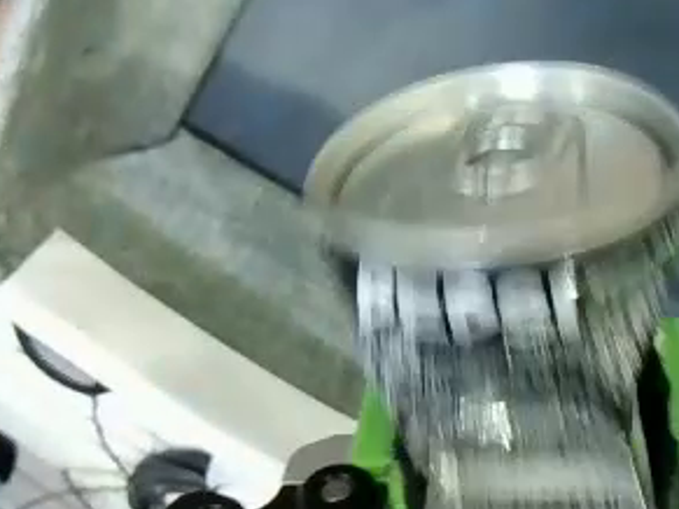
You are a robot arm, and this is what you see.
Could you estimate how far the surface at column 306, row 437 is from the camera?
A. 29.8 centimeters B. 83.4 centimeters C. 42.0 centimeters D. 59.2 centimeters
A
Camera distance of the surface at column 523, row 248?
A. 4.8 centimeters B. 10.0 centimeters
B
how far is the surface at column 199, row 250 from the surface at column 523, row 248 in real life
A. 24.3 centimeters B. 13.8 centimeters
A
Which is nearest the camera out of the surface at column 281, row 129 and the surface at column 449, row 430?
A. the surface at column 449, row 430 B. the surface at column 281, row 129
A
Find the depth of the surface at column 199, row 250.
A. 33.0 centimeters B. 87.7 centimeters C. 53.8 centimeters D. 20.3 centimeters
A
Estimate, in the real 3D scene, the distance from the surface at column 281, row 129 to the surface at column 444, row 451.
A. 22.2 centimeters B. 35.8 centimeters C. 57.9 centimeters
A
